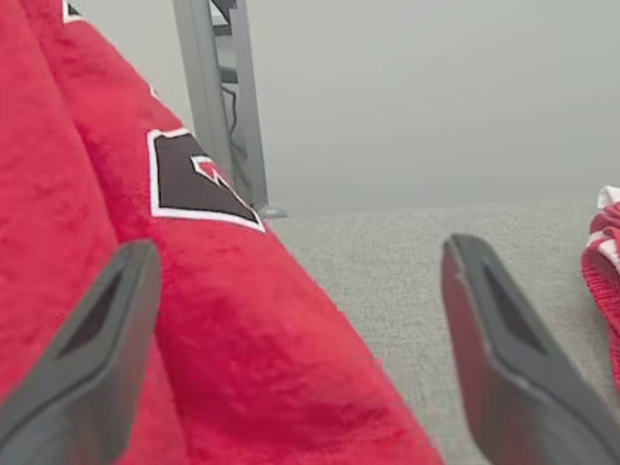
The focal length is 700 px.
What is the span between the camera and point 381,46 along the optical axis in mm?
713

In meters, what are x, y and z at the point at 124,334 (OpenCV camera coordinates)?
(-0.023, 0.013, 0.088)

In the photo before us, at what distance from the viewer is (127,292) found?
0.308 feet

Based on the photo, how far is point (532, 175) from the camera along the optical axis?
2.525 ft

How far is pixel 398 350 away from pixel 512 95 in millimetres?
476

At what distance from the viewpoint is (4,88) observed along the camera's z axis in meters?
0.185

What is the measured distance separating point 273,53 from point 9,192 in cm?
57.0

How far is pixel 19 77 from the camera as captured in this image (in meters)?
0.186

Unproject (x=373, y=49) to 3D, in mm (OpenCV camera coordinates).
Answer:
(64, -190, 715)

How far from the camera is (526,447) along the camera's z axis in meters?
0.077

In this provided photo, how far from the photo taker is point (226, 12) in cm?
70.5

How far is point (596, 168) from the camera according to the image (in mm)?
762

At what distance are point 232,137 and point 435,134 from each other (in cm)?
22.0

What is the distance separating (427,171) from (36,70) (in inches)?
24.46

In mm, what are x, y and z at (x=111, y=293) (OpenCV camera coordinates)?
(-27, 8, 95)

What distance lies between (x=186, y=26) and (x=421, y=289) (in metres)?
0.448

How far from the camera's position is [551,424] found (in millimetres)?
75
